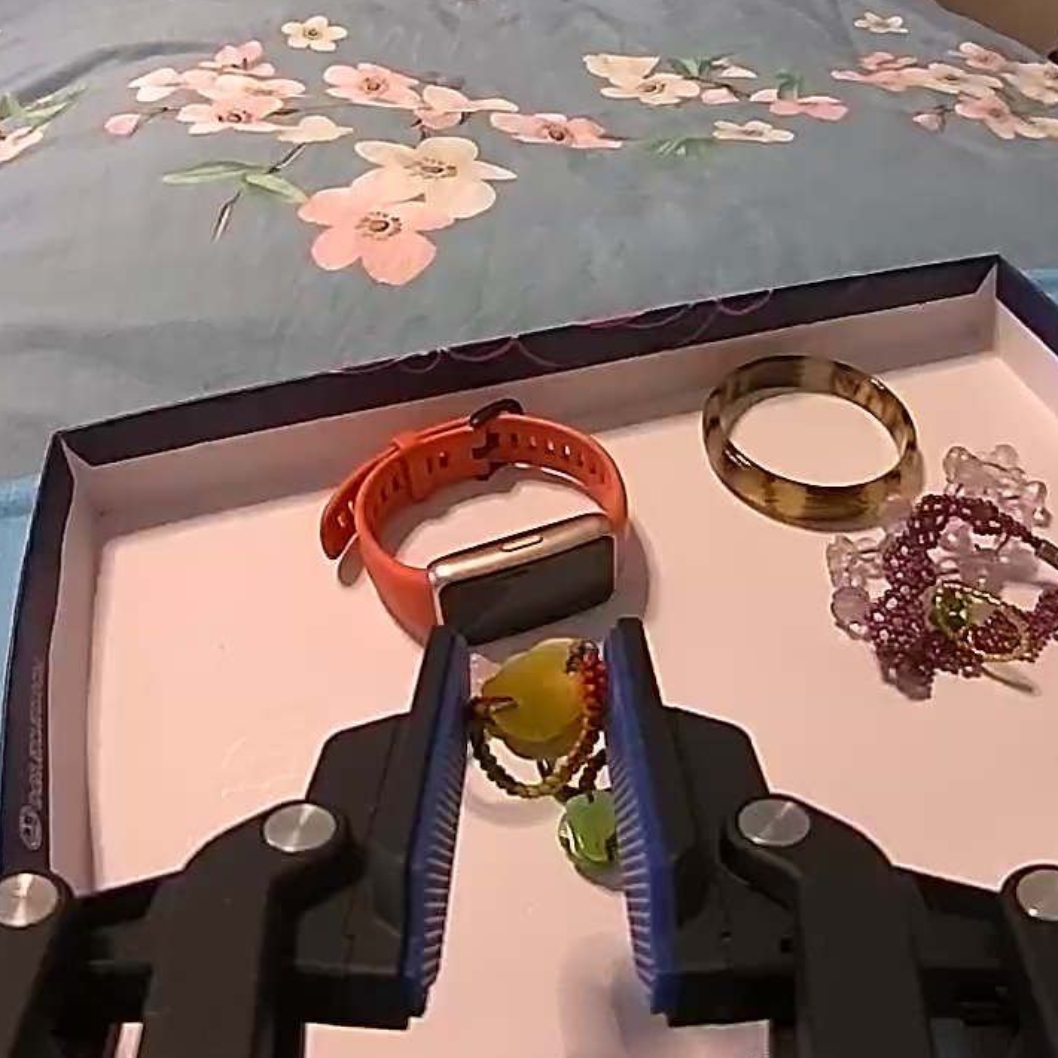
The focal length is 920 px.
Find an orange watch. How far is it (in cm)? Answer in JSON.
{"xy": [557, 570], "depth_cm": 20.0}
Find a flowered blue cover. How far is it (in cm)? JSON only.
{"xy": [557, 39], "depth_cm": 85.4}
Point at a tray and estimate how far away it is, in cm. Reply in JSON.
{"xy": [192, 651], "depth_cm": 20.6}
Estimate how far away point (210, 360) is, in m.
0.41
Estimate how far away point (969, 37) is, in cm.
86.5
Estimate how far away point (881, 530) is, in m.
0.23
